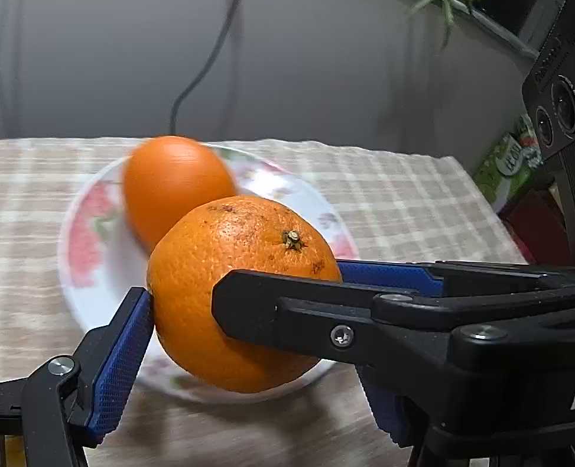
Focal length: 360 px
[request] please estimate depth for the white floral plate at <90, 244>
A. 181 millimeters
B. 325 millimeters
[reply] A
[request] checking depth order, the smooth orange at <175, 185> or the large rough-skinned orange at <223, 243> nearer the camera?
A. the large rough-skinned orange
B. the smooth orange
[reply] A
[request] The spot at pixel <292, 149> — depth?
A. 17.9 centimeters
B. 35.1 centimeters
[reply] B
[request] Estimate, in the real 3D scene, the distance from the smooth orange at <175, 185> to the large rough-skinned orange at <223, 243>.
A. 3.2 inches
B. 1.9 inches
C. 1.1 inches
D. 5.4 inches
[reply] A
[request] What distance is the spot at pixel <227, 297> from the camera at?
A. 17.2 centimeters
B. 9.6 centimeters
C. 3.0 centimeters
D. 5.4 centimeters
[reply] B
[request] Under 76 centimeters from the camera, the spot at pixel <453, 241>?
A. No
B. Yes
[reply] B
